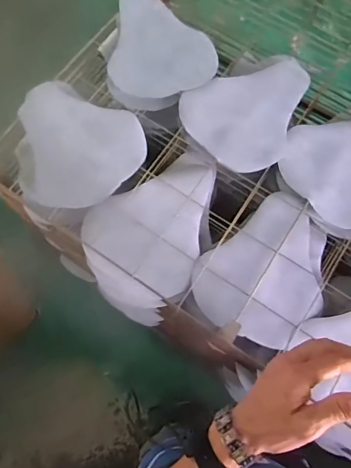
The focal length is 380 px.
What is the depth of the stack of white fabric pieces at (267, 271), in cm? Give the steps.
Edge pixels: (216, 325), (321, 231)
Real span ~ 26.7 cm
Span in pixels = sqrt((321 - 216)**2 + (325 - 231)**2) = 141 px
Depth = focal length * real span / span in pixels = 380 * 26.7 / 141 = 72.0 cm
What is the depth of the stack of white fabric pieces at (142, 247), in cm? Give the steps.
Edge pixels: (152, 178), (152, 326)
Real span ~ 29.4 cm
Span in pixels = 326 - 178 = 148 px
Depth = focal length * real span / span in pixels = 380 * 29.4 / 148 = 75.5 cm
